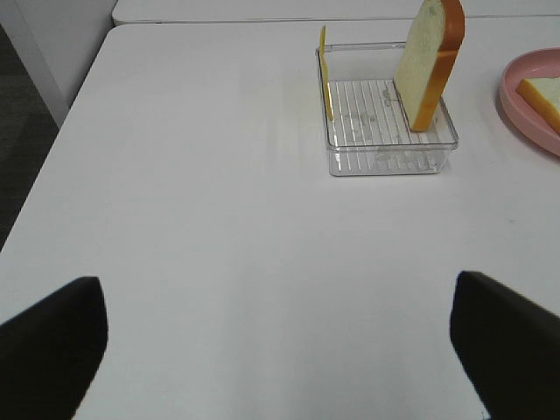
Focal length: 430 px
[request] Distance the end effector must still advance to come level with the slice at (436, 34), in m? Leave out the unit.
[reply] 0.372
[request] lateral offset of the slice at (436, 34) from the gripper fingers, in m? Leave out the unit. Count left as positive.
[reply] -0.168
